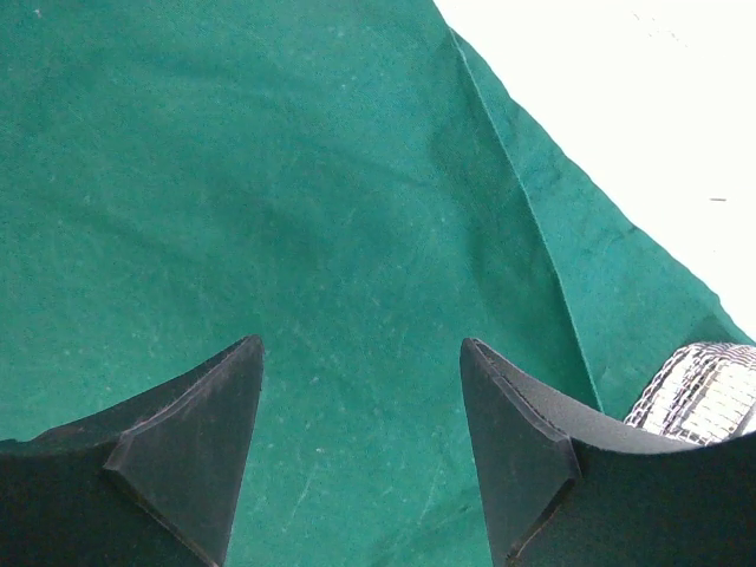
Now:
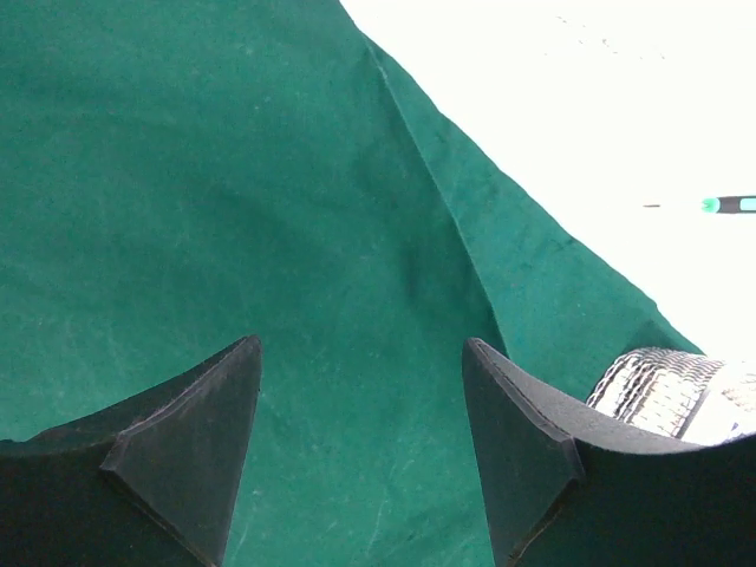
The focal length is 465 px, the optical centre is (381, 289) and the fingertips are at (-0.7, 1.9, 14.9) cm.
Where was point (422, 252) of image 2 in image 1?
[488, 228]
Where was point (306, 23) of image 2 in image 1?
[394, 9]
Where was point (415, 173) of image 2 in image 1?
[485, 152]
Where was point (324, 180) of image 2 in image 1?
[401, 153]
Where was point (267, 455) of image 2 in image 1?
[332, 414]
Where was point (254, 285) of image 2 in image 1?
[331, 250]
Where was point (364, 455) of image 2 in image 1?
[422, 423]
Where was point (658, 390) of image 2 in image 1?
[721, 380]
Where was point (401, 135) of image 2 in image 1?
[474, 115]
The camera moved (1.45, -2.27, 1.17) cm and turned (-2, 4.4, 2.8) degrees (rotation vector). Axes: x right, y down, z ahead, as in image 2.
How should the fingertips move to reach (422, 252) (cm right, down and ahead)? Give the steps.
Match in image 1: (488, 228)
Lens distortion: small
Without the rotation = (488, 228) rotated by (2, -4.4, -2.8) degrees = (448, 208)
Parallax in y = 208 - 252 = -44 px
Pixels from centre = 208 - 289 = -81 px
Depth = (focal length * move down - pixels from centre * move ahead) / parallax = (465 * (-2.27) - (-81) * 1.17) / (-44) = (-1055.55 - (-94.77)) / (-44) = -960.78 / (-44) = 21.8 cm
Right of the camera = (x - centre x) * depth / focal length = (422 - 381) * 21.8 / 465 = 1.9 cm
Down from the camera = (y - centre y) * depth / focal length = (252 - 289) * 21.8 / 465 = -1.7 cm
Offset = (right, down, depth) - fingertips = (1.9, -1.7, 21.8) - (-0.7, 1.9, 14.9) = (2.6, -3.6, 6.9) cm
Is that point where the fingertips would close? no
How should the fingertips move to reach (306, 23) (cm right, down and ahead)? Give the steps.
Match in image 1: (394, 9)
Lens distortion: small
Without the rotation = (394, 9) rotated by (2, -4.4, -2.8) degrees = (344, -14)
Parallax in x = 344 - 306 = 38 px
Pixels from centre = 344 - 381 = -37 px
Depth = (focal length * move right - pixels from centre * move ahead) / parallax = (465 * 1.45 - (-37) * 1.17) / 38 = (674.25 - (-43.29)) / 38 = 717.54 / 38 = 18.9 cm
Right of the camera ~ -3.1 cm
Down from the camera ~ -11.0 cm
Offset = (right, down, depth) - fingertips = (-3.1, -11.0, 18.9) - (-0.7, 1.9, 14.9) = (-2.4, -12.9, 4.0) cm
Is that point where the fingertips would close? no
